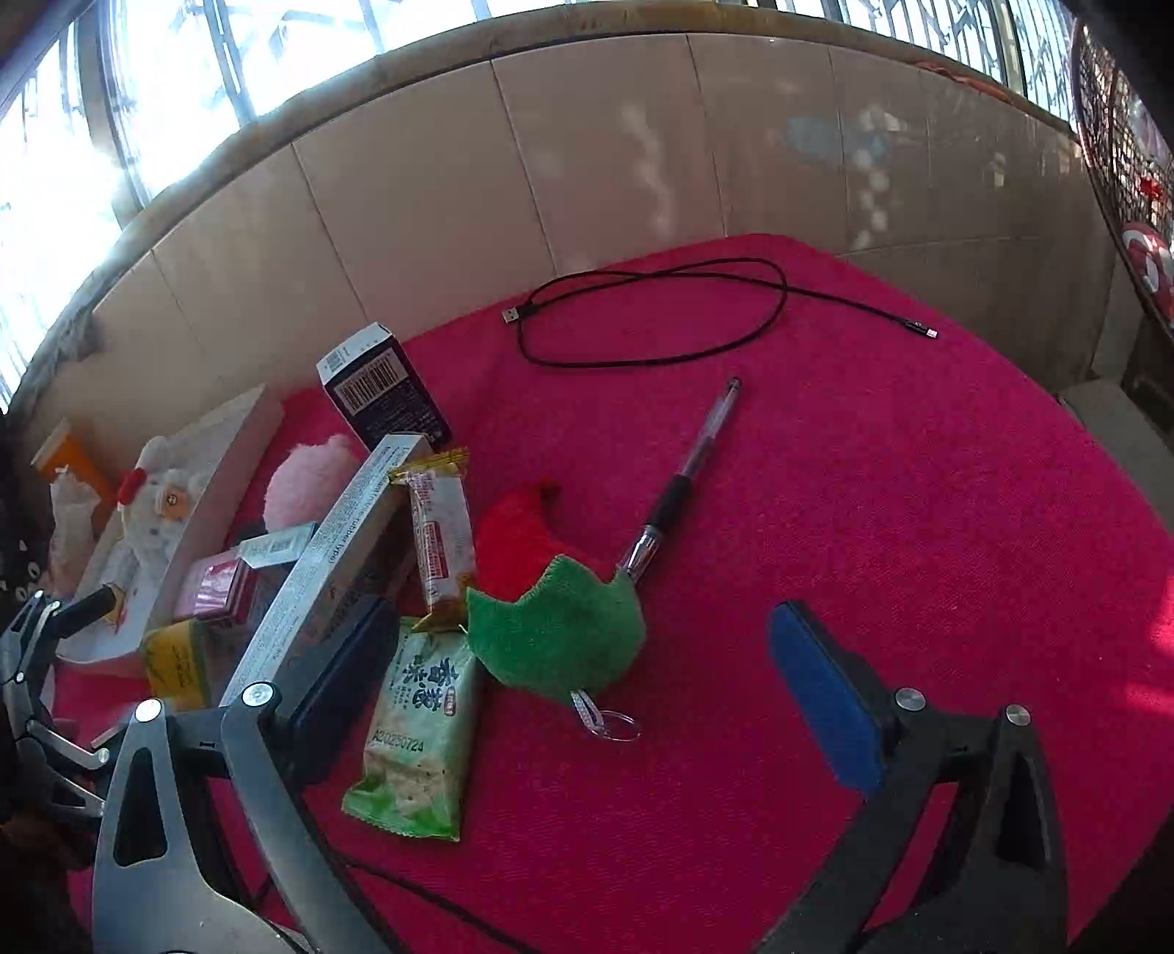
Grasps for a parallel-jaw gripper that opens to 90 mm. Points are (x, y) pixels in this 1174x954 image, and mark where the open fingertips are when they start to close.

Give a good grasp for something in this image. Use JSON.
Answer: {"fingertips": [[455, 586], [674, 593]]}

